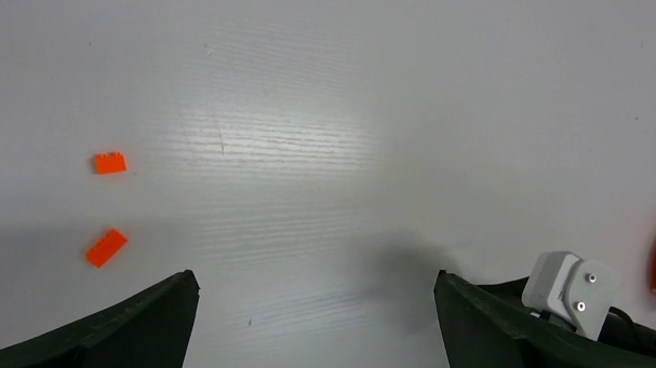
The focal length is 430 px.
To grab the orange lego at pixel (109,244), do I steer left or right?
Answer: Left
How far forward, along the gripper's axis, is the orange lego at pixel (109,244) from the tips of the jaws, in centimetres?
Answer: About 7.7 cm
